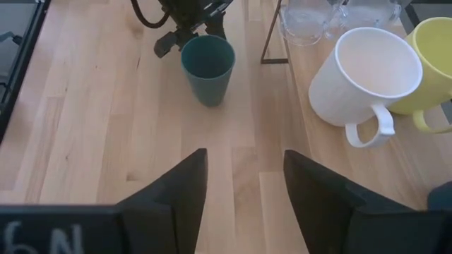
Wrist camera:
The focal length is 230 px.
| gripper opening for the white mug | 0.076 m |
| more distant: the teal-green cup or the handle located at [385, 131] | the teal-green cup |
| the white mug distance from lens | 0.255 m |
